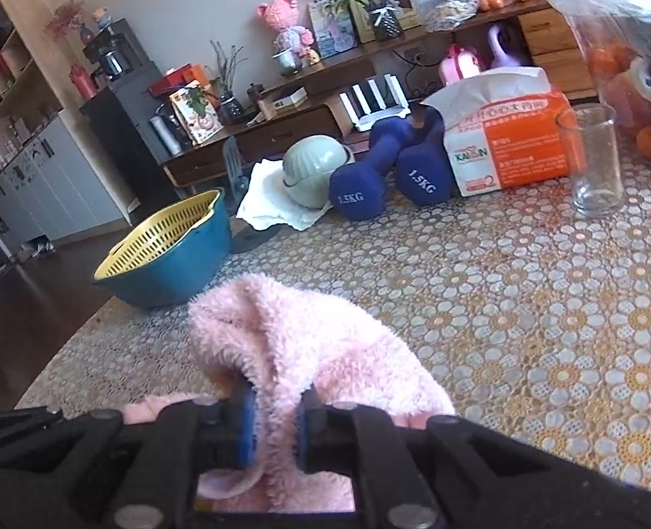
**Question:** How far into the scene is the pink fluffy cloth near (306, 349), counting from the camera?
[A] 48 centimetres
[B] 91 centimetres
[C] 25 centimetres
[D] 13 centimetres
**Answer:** D

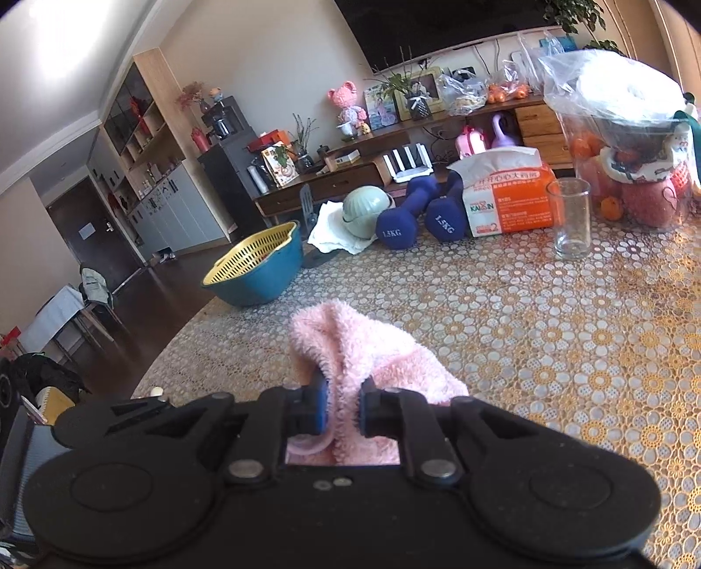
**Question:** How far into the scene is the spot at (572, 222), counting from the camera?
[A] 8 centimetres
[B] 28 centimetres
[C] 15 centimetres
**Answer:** B

